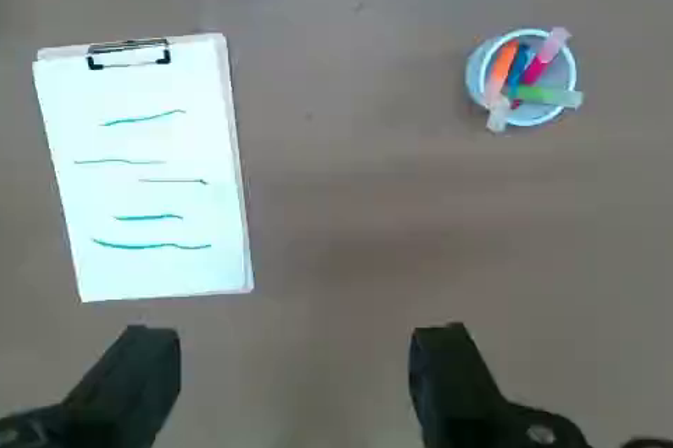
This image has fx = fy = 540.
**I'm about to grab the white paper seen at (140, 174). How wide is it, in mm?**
About 226 millimeters.

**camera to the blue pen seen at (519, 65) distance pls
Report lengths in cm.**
About 54.6 centimeters.

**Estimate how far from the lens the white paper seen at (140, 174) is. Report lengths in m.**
About 0.640 meters.

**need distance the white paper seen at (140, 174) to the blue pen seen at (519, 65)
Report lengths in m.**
About 0.441 meters.

